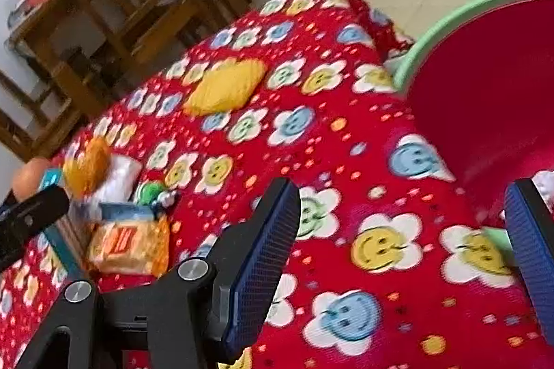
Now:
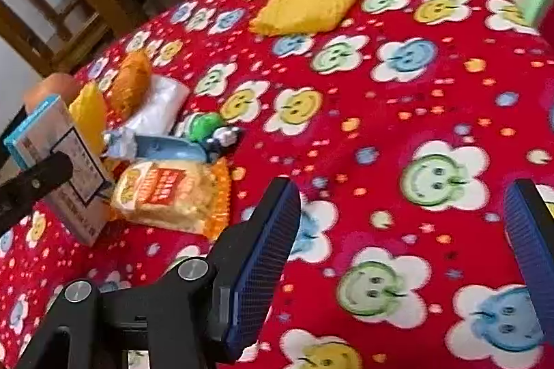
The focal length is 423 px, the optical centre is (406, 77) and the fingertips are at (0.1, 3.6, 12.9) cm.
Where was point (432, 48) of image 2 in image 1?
[311, 113]
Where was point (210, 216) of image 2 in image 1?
[155, 259]
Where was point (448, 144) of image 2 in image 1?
[313, 189]
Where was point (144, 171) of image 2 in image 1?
[109, 230]
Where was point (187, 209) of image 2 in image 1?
[139, 255]
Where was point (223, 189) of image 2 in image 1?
[165, 239]
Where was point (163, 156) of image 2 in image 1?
[123, 218]
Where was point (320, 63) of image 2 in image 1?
[233, 135]
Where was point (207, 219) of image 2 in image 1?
[153, 261]
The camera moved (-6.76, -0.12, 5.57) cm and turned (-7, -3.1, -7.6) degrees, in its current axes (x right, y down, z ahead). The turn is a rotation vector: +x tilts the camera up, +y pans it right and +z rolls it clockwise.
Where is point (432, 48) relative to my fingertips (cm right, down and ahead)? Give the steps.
Match in image 1: (311, 113)
Lens distortion: small
Corrected for the turn = (311, 113) rotated by (7, 3.1, 7.6) degrees = (334, 50)
Shift in x = 334 - 432 = -98 px
Pixels from centre = 334 - 406 = -72 px
Depth = (focal length × move right - pixels from centre × move ahead) / shift = (423 × (-6.76) - (-72) × 5.57) / (-98) = (-2859.48 - (-401.04)) / (-98) = -2458.44 / (-98) = 25.1 cm
Right of the camera = (x - centre x) × depth / focal length = (432 - 406) × 25.1 / 423 = 1.5 cm
Down from the camera = (y - centre y) × depth / focal length = (48 - 77) × 25.1 / 423 = -1.7 cm
From the fingertips = (right, down, depth) - fingertips = (1.5, -1.7, 25.1) - (0.1, 3.6, 12.9) = (1.4, -5.3, 12.2) cm
Between the fingers? no
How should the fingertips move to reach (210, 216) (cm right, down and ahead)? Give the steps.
Match in image 1: (155, 259)
Lens distortion: too large to triangulate
Depth by eye ≈ 19.7 cm
Right of the camera ≈ -10.3 cm
Down from the camera ≈ 7.4 cm
From the fingertips = (right, down, depth) - fingertips = (-10.3, 7.4, 19.7) - (0.1, 3.6, 12.9) = (-10.4, 3.8, 6.8) cm
Between the fingers? no
